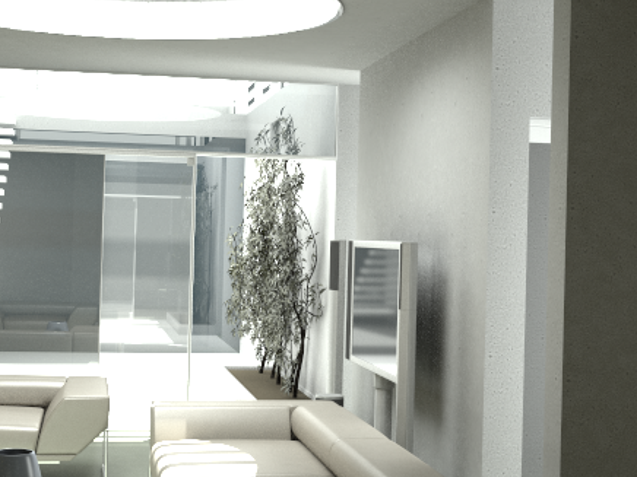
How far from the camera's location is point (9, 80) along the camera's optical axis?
9751 millimetres

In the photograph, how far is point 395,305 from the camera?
7162mm

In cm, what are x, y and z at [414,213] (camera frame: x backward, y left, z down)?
(-770, -57, -15)

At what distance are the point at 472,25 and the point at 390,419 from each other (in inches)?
96.0

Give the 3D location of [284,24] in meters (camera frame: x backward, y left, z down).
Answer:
(-7.66, 0.20, -1.27)

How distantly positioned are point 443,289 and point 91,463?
108 inches

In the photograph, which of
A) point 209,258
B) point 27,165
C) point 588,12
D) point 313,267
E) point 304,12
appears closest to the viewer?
point 588,12

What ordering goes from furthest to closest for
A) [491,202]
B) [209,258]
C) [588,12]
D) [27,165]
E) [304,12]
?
[209,258] > [27,165] > [304,12] > [491,202] > [588,12]

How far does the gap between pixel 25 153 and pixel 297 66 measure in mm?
2190

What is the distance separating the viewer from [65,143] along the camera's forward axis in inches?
387

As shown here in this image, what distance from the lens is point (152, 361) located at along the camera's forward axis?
991 centimetres

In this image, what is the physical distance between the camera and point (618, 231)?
5.29m

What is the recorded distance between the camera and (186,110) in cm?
999

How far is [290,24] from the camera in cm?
762

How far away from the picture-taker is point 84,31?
800cm

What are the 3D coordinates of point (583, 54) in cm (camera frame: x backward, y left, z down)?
(-526, -108, -75)

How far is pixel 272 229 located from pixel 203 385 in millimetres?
1898

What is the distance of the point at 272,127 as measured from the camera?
1010 cm

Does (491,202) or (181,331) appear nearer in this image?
(491,202)

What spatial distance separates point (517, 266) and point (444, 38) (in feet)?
4.97

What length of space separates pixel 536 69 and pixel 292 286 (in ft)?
14.9

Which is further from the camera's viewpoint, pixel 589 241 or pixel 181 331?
pixel 181 331

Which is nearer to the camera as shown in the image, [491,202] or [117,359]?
[491,202]
